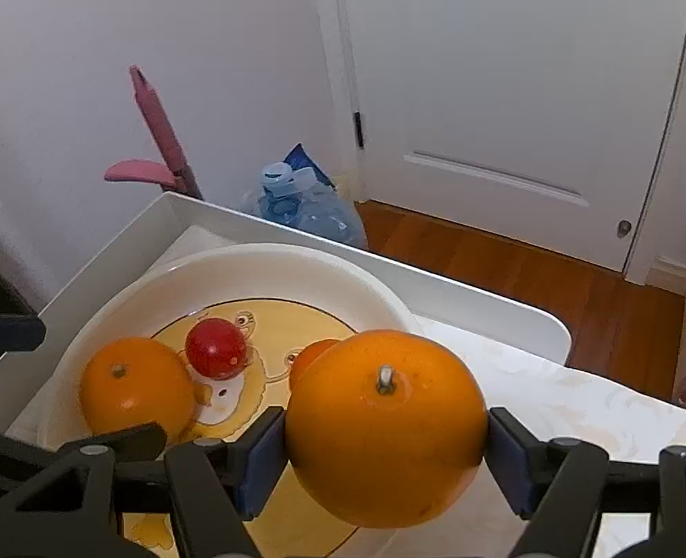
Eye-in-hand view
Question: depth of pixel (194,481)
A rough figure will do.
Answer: 3 in

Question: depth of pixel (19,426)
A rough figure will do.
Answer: 10 in

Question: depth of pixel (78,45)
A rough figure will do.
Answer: 26 in

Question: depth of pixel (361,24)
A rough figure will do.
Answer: 44 in

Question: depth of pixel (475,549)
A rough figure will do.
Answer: 8 in

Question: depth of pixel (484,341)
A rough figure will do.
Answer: 10 in

